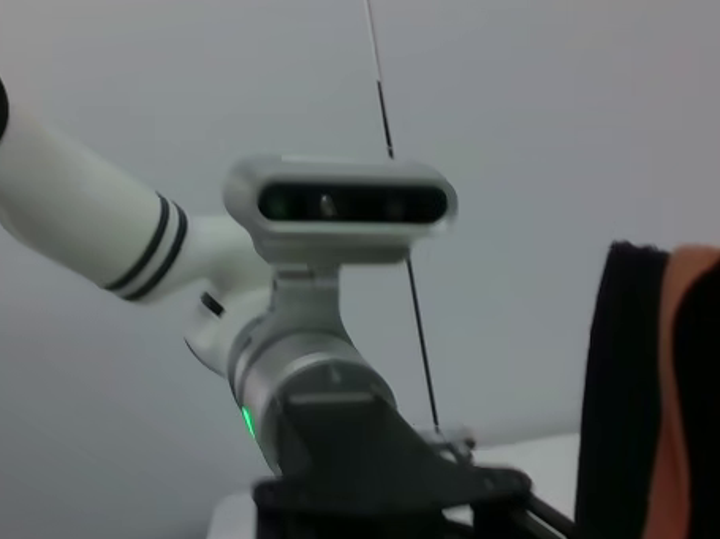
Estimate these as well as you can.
<question>Let me know the depth of the surface at column 2, row 465. Measure in cm. Answer in JSON.</question>
<answer>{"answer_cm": 81.6}</answer>
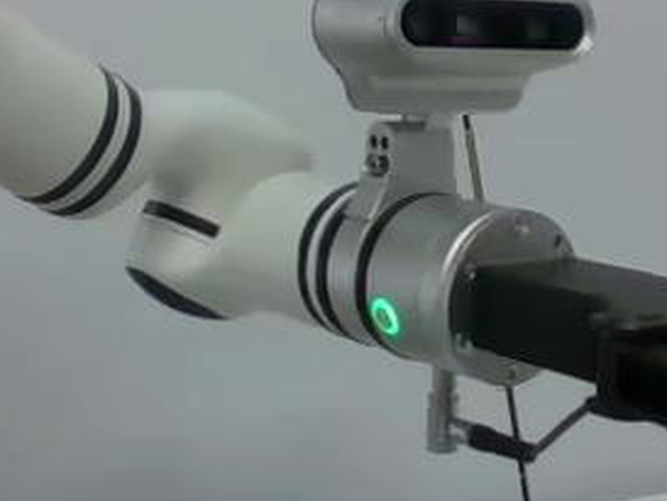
<question>Let me know the depth of the surface at column 196, row 169. Measure in cm. Answer in JSON.</question>
<answer>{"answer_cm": 58.6}</answer>
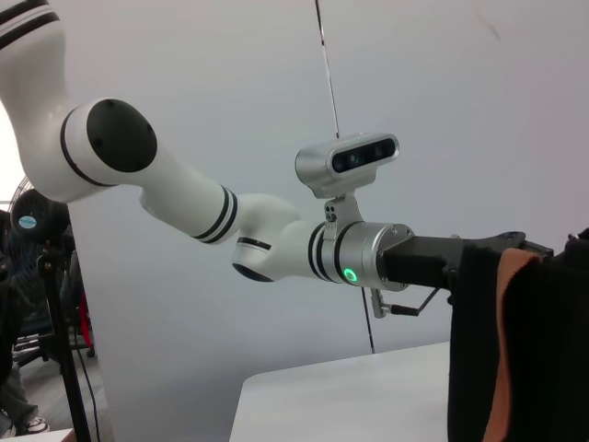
<question>Let me know the depth of the surface at column 300, row 242. Measure in cm. Answer in JSON.</question>
<answer>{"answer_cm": 53.9}</answer>
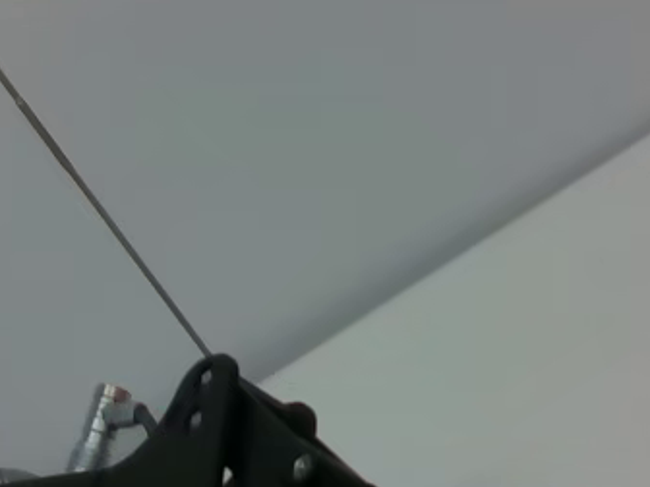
<question>Let me know the depth of the surface at column 550, row 312. Measure in cm. Answer in JSON.</question>
<answer>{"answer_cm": 61.3}</answer>
